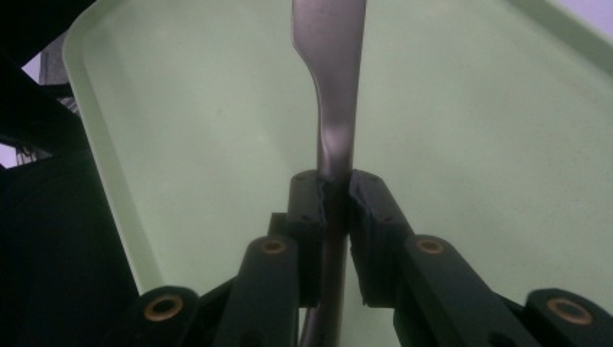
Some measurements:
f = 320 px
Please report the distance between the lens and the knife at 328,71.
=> approx. 76 millimetres
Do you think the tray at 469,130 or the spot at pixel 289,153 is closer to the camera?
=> the tray at 469,130
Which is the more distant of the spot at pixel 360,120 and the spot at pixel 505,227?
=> the spot at pixel 360,120
